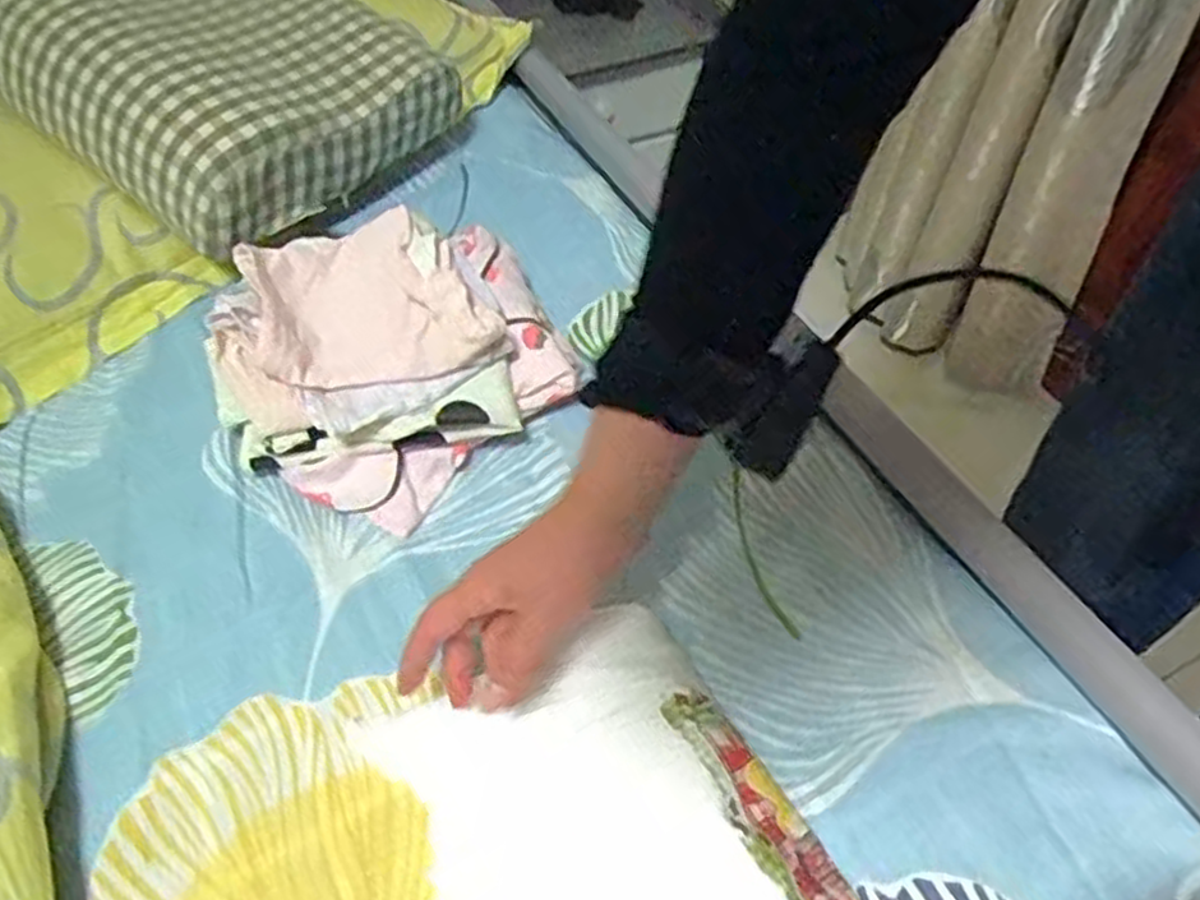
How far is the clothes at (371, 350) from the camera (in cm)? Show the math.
Endpoints: (208, 364), (579, 367)
Real size ≈ 27.0 cm
Apparent size = √((579 - 208)² + (367 - 364)²) = 371 px
Focal length ≈ 890 px
Depth = focal length × real size / apparent size = 890 × 27.0 / 371 = 64.8 cm
